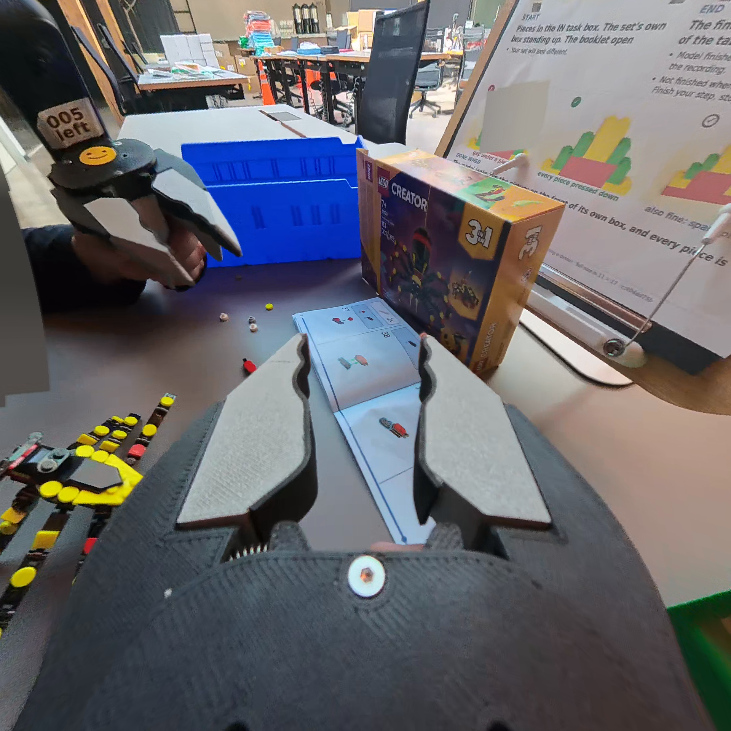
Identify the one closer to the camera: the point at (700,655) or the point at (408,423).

point at (700,655)

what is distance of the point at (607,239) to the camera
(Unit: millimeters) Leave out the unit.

216

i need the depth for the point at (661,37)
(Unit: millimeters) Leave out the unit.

193

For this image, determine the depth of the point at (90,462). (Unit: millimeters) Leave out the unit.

178

